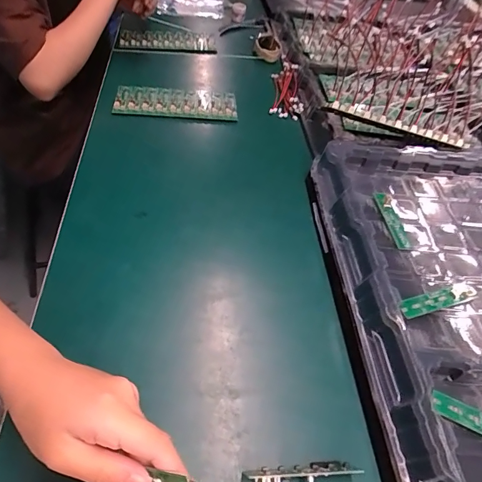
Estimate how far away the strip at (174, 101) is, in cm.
60.1
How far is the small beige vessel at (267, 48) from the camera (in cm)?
72.1
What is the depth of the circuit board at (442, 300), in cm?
34.7
